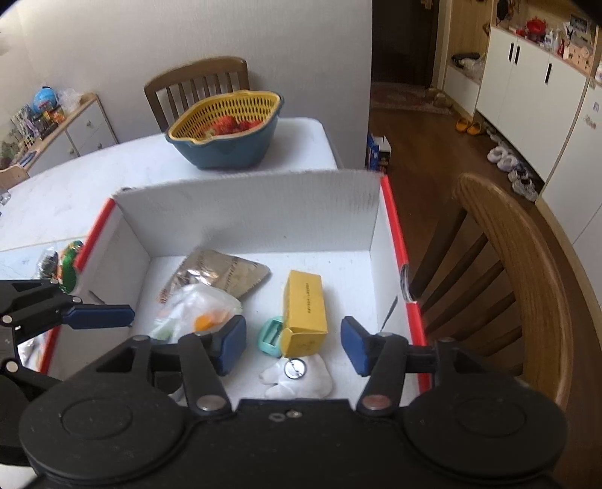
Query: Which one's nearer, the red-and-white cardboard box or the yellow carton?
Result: yellow carton
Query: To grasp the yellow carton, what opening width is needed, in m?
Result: 0.034
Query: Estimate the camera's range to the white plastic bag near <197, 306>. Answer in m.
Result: 0.201
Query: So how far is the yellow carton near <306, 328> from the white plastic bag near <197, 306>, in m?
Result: 0.084
